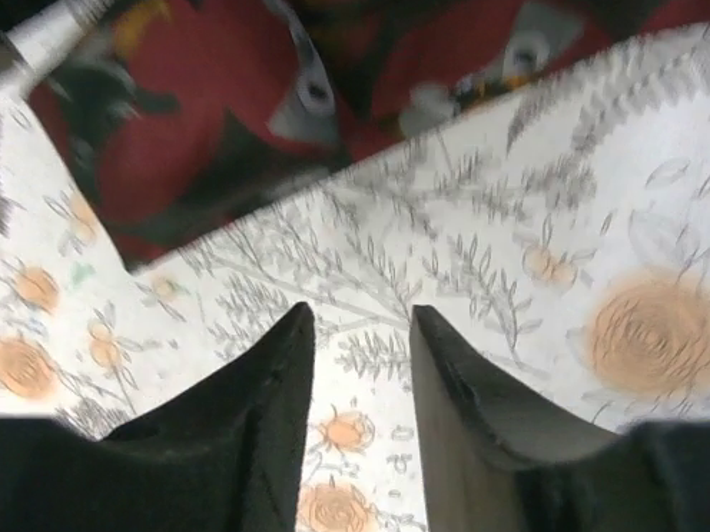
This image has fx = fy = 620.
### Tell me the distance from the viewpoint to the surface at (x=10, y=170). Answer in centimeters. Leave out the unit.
24.2

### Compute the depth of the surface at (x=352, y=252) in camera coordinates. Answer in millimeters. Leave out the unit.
223

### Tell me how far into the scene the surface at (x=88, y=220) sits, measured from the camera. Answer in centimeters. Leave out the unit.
24.1

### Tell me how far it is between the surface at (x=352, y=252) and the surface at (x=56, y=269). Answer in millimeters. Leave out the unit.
123

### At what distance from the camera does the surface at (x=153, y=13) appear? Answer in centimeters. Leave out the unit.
15.3

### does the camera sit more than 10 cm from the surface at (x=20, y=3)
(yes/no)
Yes

